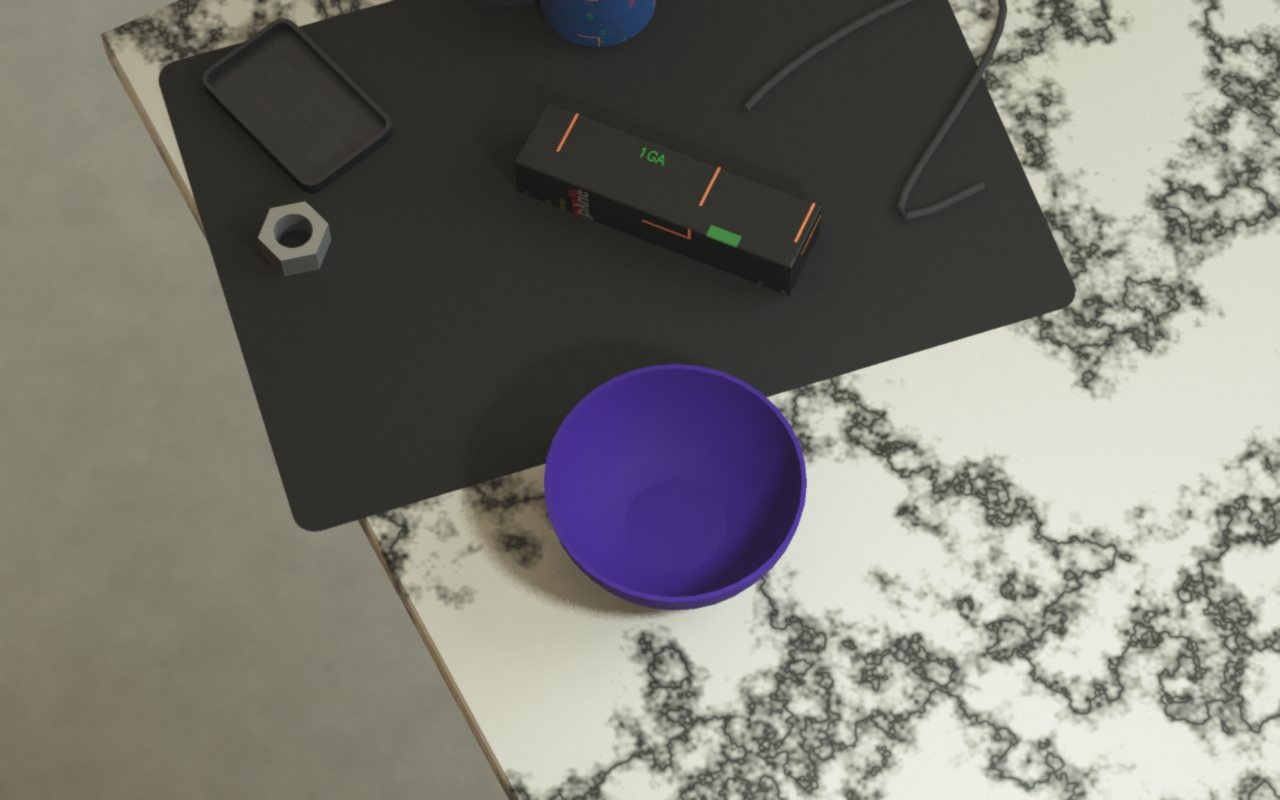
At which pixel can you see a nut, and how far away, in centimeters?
(288,223), 205.4 centimeters

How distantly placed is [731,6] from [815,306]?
228 millimetres

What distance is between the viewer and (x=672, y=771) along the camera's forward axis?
189.7 centimetres

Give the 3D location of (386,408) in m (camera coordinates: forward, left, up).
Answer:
(2.005, 0.155, -0.005)

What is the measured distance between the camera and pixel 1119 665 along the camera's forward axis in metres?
1.924

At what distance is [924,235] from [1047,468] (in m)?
0.176

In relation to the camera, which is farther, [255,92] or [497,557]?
[255,92]

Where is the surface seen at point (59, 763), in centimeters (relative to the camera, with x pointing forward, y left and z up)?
(283.1, 50.2, -31.4)

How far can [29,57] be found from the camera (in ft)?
10.364

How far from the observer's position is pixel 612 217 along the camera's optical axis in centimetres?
204.8

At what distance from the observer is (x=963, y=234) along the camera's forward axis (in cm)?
205.6

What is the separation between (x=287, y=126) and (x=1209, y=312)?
1.949 ft

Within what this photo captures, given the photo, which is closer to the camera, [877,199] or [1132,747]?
[1132,747]

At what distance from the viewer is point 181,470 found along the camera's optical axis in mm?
2957

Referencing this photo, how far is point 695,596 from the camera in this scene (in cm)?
187.5

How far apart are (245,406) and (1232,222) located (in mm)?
1187

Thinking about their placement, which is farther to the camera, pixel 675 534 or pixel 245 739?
pixel 245 739

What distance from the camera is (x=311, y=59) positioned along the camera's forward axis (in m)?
2.117
